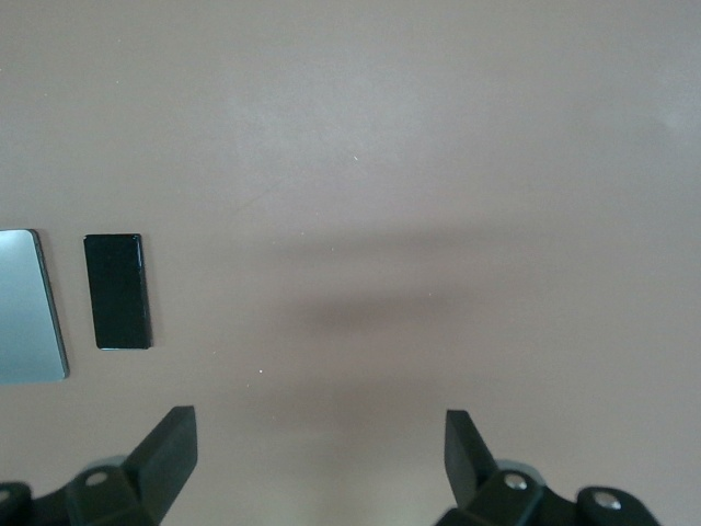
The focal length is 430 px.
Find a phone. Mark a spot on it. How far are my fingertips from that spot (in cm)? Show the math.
Where the fingertips would meet: at (325, 419), depth ≈ 16.4 cm
Phone: at (113, 254), depth ≈ 55.0 cm
Ahead = object depth - fingertip depth = 55.0 - 16.4 = 38.6 cm
Right of the fingertips ≈ -30.3 cm
Down from the fingertips ≈ -7.3 cm
Straight-line distance = √(ahead² + right² + down²) = √(38.6² + (-30.3)² + (-7.3)²) = 49.6 cm
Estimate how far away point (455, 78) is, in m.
0.513
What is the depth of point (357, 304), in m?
0.571
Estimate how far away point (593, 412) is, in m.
0.605
